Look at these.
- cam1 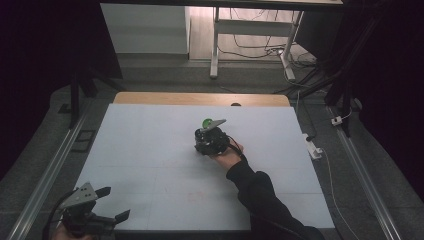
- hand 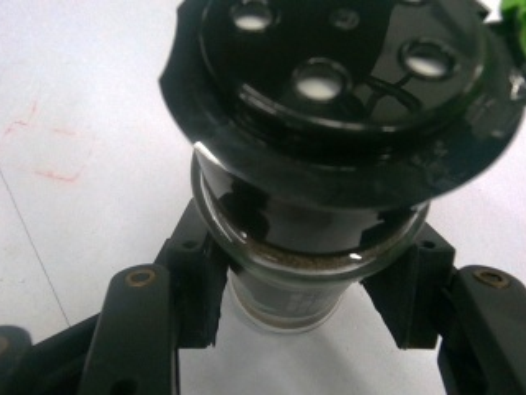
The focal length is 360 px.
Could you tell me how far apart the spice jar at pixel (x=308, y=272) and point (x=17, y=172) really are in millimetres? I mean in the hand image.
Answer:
145 mm
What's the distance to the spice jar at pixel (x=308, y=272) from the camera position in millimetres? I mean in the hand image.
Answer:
65 mm
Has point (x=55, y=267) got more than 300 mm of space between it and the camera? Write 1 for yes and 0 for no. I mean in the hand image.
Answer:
0
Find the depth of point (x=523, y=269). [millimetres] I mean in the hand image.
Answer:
133 mm
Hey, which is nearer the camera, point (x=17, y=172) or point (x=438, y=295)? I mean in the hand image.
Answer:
Point (x=438, y=295)
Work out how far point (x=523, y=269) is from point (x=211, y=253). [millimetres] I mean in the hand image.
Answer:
123 mm
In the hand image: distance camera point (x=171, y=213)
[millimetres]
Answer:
144 mm
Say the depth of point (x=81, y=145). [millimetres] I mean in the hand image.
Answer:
158 mm
